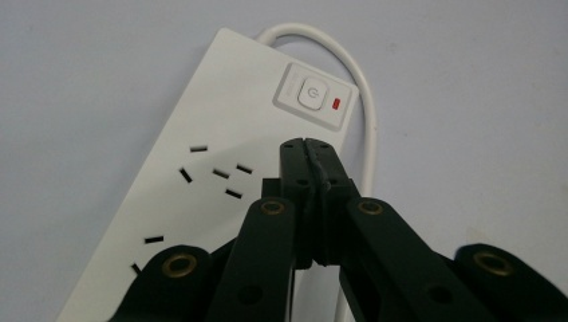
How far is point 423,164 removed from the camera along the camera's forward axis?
18.7cm

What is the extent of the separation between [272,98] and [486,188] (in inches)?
6.09

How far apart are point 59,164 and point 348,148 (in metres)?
0.16

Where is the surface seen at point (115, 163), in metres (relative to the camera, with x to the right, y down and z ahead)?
(-0.089, 0.001, 0.152)

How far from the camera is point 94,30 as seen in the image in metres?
0.17

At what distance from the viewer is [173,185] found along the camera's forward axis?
13.1 cm

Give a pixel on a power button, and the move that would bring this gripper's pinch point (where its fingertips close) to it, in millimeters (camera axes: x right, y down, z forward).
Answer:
[311,93], offset (5, -38, 43)

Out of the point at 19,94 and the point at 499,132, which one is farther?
the point at 499,132

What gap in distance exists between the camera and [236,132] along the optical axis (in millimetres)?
144

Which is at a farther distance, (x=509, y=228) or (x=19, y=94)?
(x=509, y=228)

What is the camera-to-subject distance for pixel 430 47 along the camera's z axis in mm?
216

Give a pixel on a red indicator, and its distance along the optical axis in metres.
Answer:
(336, 103), 0.157 metres

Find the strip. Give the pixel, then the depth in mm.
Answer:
(201, 195), 132 mm

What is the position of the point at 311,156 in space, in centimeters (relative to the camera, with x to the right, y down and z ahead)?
(0.9, -0.2, 9.7)

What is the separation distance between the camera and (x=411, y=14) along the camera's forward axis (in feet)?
0.73

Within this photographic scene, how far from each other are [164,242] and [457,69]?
22.8 cm

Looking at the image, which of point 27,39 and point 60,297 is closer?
point 60,297

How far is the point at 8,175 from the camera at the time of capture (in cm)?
14.1

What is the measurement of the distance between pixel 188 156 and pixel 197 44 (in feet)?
0.27

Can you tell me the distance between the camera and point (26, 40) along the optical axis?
160mm
